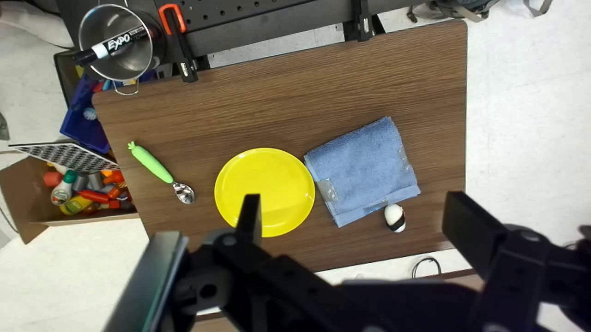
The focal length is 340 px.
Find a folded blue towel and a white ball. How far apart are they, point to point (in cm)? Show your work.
Folded blue towel: pixel (369, 166), depth ≈ 61.6 cm
White ball: pixel (394, 213), depth ≈ 65.5 cm
Gap in the image plane ≈ 10.7 cm
Depth gap = 65.5 − 61.6 = 3.9 cm
Straight-line distance = √(gap in the image plane² + depth gap²) = √(10.7² + 3.9²) = 11.4 cm
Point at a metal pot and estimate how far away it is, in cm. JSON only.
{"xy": [116, 60], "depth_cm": 53.0}
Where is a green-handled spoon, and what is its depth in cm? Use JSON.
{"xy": [154, 166], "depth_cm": 58.9}
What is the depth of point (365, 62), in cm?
56.6
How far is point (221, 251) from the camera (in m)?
0.110
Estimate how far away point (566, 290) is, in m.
0.117
